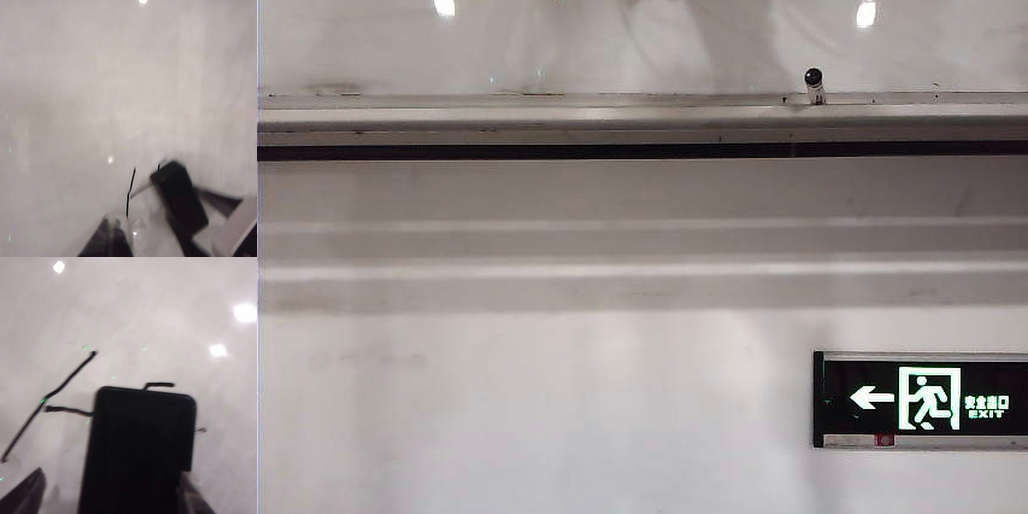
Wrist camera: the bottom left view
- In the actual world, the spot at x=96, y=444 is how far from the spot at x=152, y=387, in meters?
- Best guess: 0.04 m.
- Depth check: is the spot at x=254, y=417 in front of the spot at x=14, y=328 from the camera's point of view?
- yes
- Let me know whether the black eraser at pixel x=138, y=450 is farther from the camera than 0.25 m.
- no
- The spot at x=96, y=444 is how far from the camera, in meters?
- Close to 0.13 m.
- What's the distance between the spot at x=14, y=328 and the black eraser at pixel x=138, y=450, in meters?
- Just about 0.11 m.
